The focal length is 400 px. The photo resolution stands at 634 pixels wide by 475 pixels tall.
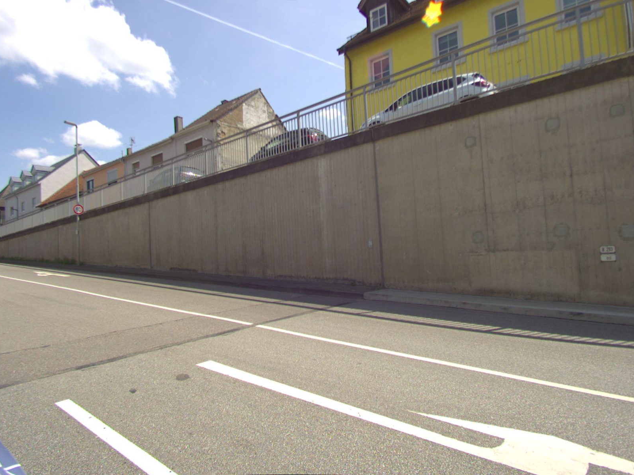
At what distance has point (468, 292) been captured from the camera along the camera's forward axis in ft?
30.4

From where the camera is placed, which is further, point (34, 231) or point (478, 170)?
point (34, 231)

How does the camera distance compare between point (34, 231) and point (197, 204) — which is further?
point (34, 231)

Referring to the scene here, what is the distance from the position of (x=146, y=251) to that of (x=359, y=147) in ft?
39.1

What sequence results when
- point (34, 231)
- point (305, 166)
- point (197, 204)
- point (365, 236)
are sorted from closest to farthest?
1. point (365, 236)
2. point (305, 166)
3. point (197, 204)
4. point (34, 231)

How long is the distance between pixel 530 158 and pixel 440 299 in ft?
11.3

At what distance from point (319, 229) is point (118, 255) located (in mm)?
13076

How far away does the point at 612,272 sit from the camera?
25.5 feet

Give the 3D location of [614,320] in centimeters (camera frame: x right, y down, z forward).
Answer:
(492, 135, 688)

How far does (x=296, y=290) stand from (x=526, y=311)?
5.57m

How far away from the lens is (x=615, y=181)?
7767mm

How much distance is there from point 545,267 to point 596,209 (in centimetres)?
140

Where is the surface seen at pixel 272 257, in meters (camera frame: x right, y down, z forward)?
(-1.48, 0.66, 13.02)

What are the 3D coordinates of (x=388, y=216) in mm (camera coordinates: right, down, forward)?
(1865, -533, 10444)

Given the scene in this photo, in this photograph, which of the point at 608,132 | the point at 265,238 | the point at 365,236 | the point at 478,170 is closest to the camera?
the point at 608,132

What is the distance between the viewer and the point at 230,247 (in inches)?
566

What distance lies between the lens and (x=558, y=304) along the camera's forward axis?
25.3ft

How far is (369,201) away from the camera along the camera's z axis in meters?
10.8

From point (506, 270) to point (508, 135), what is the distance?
2.85 m

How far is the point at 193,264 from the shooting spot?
622 inches

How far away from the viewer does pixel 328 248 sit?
38.1 ft

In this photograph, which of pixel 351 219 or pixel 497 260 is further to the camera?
pixel 351 219

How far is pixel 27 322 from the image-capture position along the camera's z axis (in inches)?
280
